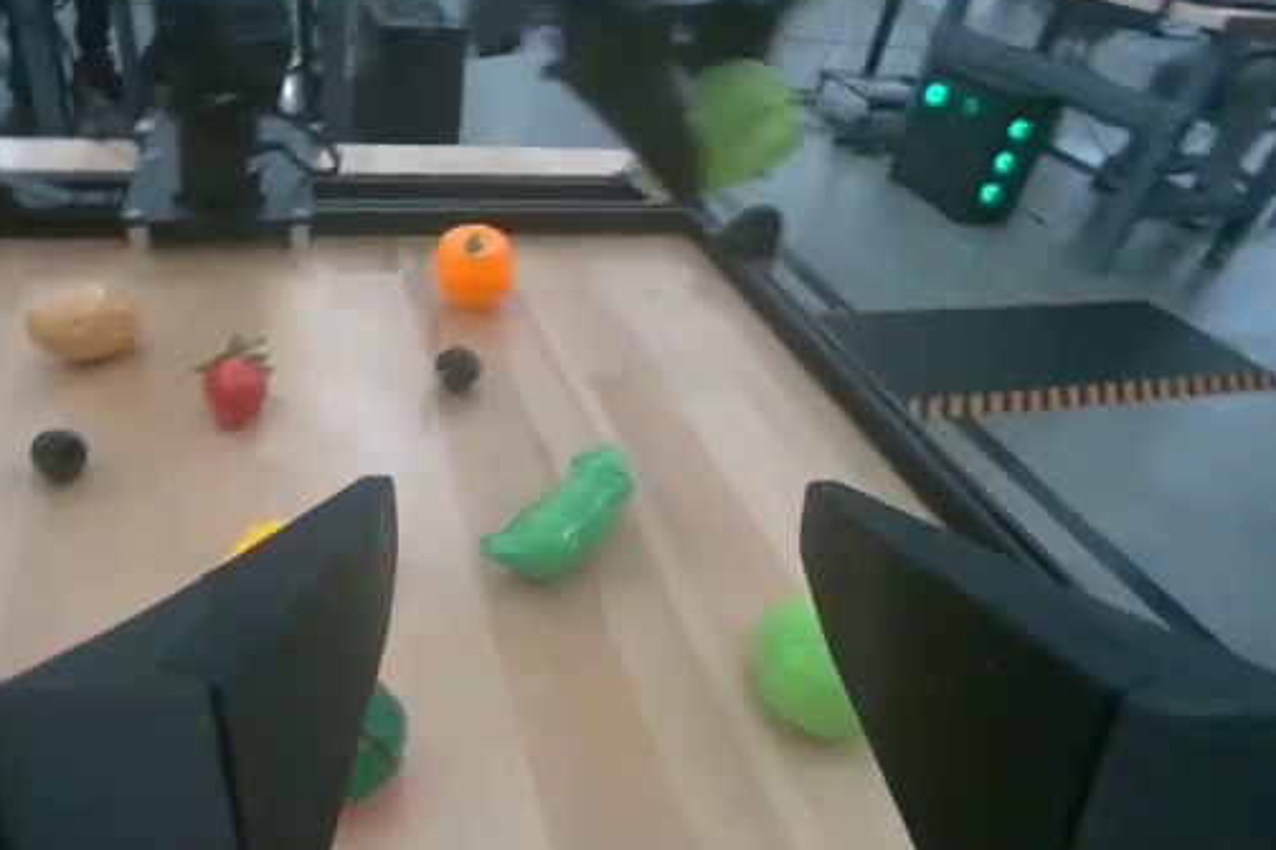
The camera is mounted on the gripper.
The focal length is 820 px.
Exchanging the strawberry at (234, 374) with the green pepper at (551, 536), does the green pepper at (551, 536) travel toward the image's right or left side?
left
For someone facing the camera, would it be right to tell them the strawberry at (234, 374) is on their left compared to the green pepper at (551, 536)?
no
